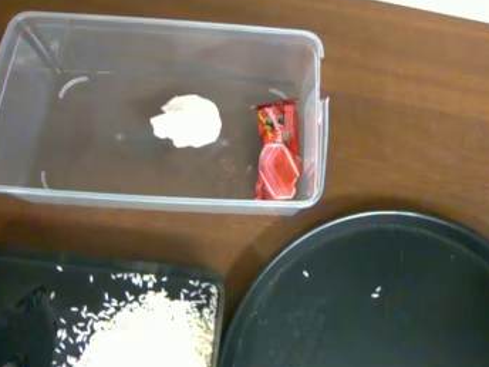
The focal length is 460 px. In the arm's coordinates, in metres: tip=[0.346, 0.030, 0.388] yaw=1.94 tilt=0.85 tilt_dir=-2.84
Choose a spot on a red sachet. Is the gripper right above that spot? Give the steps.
Red sachet: at (277, 118)
Spot straight below the gripper: (248, 328)
Offset right in the image ≈ 0.024 m
Offset up in the image ≈ 0.218 m
Image right, in the arm's axes = (cos(yaw), sin(yaw)) = (cos(1.94), sin(1.94)) = (-0.361, 0.933)
Image up, in the arm's axes = (-sin(yaw), cos(yaw)) = (-0.933, -0.361)
Move = offset right · image right + offset up · image up = 0.024 · (-0.361, 0.933) + 0.218 · (-0.933, -0.361) = (-0.212, -0.056) m
New position = tip + move = (0.346, 0.030) + (-0.212, -0.056) = (0.134, -0.026) m
Length of the move = √((-0.212)² + (-0.056)²) = 0.219 m
Lined up (within 0.02 m)? 0.219 ≥ 0.02, so no
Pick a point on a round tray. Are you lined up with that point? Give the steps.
Round tray: at (367, 317)
Spot straight below the gripper: (248, 328)
Offset right in the image ≈ 0.121 m
Offset up in the image ≈ 0.011 m
Image right, in the arm's axes = (cos(yaw), sin(yaw)) = (cos(1.94), sin(1.94)) = (-0.361, 0.933)
Image up, in the arm's axes = (-sin(yaw), cos(yaw)) = (-0.933, -0.361)
Move = offset right · image right + offset up · image up = 0.121 · (-0.361, 0.933) + 0.011 · (-0.933, -0.361) = (-0.054, 0.109) m
New position = tip + move = (0.346, 0.030) + (-0.054, 0.109) = (0.292, 0.139) m
Length of the move = √((-0.054)² + 0.109²) = 0.122 m
Lined up (within 0.02 m)? 0.122 ≥ 0.02, so no
